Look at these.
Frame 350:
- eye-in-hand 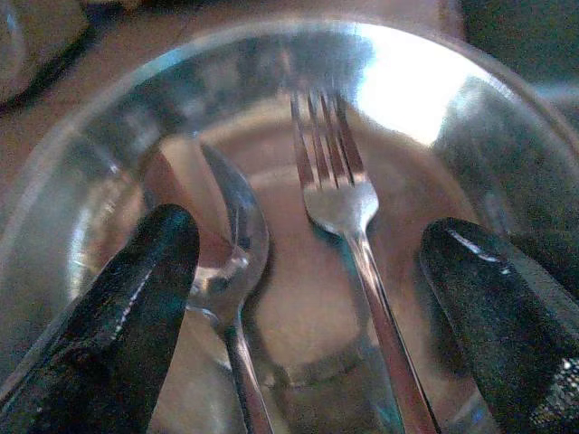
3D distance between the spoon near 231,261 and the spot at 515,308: 76 mm.
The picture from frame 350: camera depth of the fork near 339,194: 128 mm.
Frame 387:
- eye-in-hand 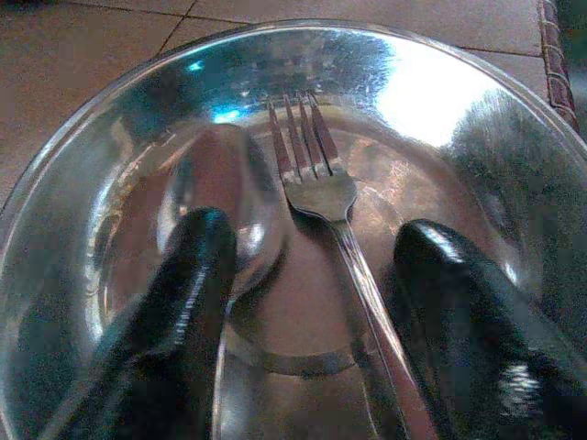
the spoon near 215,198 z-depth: 116 mm.
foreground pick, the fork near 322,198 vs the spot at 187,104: The fork near 322,198.
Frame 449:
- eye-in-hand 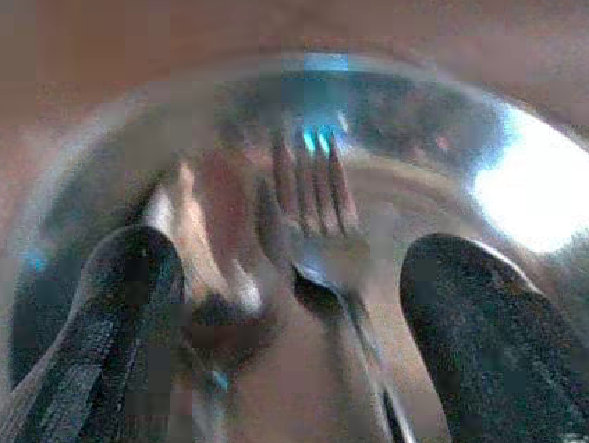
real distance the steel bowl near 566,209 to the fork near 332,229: 66 mm.
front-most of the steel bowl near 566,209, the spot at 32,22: The steel bowl near 566,209.
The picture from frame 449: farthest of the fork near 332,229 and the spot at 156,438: The fork near 332,229.
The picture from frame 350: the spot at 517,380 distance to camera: 65 mm.
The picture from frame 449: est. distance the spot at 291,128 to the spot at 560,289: 90 mm.
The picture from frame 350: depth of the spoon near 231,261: 113 mm.
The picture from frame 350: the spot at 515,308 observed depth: 67 mm.
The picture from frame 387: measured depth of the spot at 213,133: 137 mm.
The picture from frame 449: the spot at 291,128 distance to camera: 173 mm.
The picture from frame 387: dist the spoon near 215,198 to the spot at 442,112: 90 mm.
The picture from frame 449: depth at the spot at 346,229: 162 mm.
